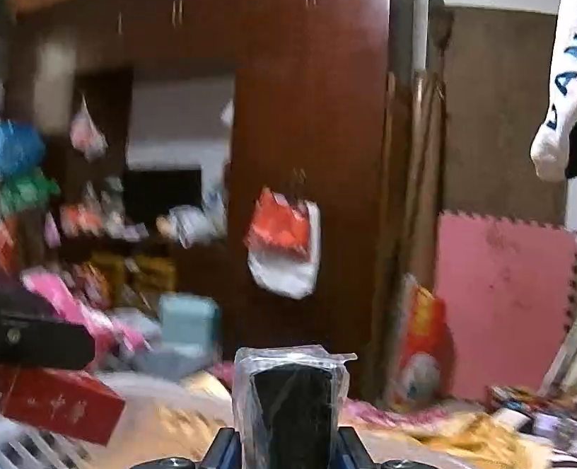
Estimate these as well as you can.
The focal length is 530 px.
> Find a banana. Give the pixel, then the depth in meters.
I can't find the banana in this picture.
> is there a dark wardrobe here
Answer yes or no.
yes
